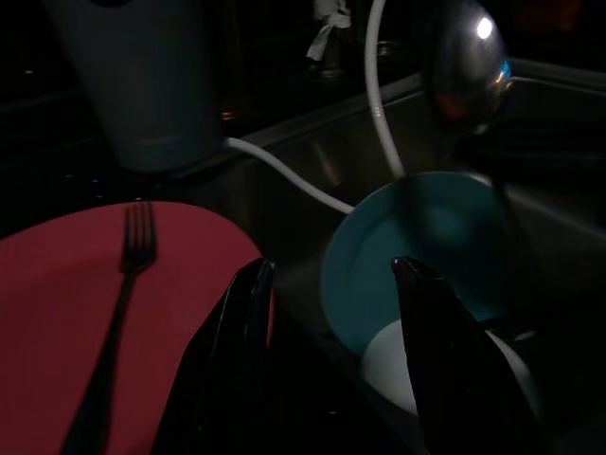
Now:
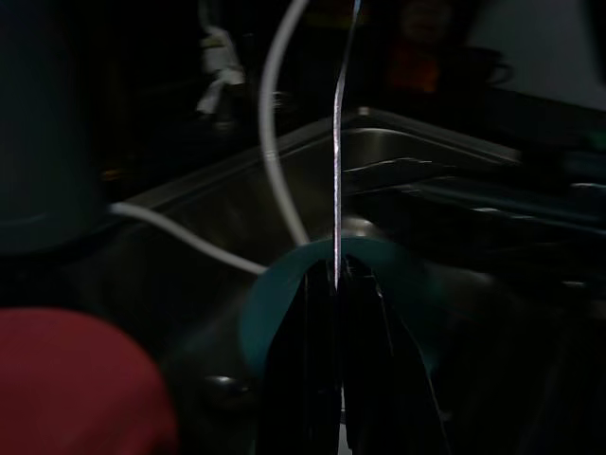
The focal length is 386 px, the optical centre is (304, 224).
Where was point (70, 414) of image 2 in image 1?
[187, 282]
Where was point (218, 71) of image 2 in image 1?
[327, 17]
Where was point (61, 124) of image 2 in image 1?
[189, 58]
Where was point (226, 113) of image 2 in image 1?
[334, 61]
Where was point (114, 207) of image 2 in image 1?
[229, 141]
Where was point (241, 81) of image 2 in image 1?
[349, 24]
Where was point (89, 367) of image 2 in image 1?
[202, 251]
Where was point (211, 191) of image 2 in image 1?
[316, 134]
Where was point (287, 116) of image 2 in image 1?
[392, 64]
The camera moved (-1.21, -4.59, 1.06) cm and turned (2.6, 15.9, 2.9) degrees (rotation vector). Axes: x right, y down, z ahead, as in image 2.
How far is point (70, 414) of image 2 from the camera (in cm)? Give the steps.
Match in image 1: (187, 282)
Lens distortion: small
Without the rotation = (187, 282) rotated by (-2.6, -15.9, -2.9) degrees = (58, 319)
Disparity in y = 319 - 414 = -95 px
Pixels from centre = 319 - 224 = 95 px
Depth = (focal length * move down - pixels from centre * move ahead) / disparity = (386 * (-4.59) - 95 * 1.06) / (-95) = (-1771.74 - 100.7) / (-95) = -1872.44 / (-95) = 19.7 cm
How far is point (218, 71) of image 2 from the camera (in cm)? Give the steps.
Match in image 1: (327, 17)
Lens distortion: small
Without the rotation = (327, 17) rotated by (-2.6, -15.9, -2.9) degrees = (209, 36)
Disparity in y = 36 - 71 = -35 px
Pixels from centre = 36 - 224 = -188 px
Depth = (focal length * move down - pixels from centre * move ahead) / disparity = (386 * (-4.59) - (-188) * 1.06) / (-35) = (-1771.74 - (-199.28)) / (-35) = -1572.46 / (-35) = 44.9 cm
